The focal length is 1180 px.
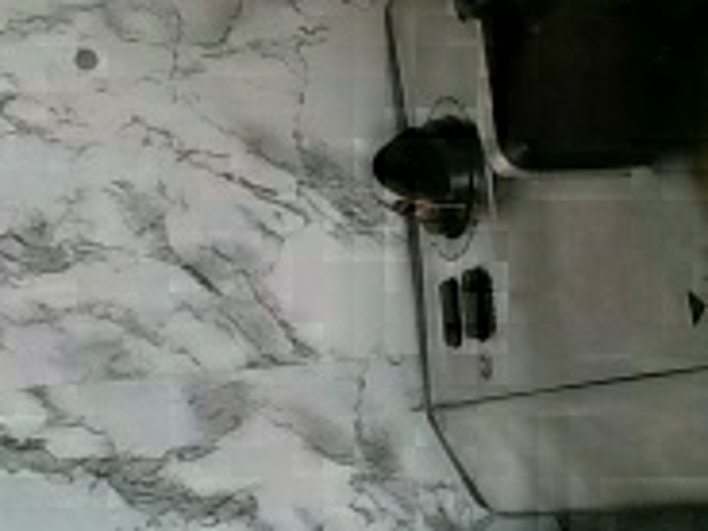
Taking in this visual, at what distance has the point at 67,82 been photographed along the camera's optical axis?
0.31m

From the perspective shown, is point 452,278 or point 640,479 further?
point 452,278

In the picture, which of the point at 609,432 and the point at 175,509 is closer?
the point at 609,432

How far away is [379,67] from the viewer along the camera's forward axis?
33.7 cm

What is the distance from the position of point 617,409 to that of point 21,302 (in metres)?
0.15

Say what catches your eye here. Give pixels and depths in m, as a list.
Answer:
- round black knob [432,159]: 0.272 m

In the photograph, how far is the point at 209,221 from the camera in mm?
315

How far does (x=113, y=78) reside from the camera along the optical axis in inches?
12.37

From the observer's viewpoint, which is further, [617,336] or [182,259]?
[182,259]

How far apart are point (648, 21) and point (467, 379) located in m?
0.11

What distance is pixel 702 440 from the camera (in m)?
0.20

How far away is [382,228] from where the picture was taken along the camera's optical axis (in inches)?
12.95

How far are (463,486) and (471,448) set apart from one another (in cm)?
4.3

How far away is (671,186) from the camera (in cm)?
19.8

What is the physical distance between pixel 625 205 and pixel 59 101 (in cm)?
16.3

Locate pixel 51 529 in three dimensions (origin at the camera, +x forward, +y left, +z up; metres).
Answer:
(0.291, 0.074, -0.065)

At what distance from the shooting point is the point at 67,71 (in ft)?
1.02

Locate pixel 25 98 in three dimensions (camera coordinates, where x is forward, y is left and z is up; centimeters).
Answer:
(30.7, 8.6, 4.4)
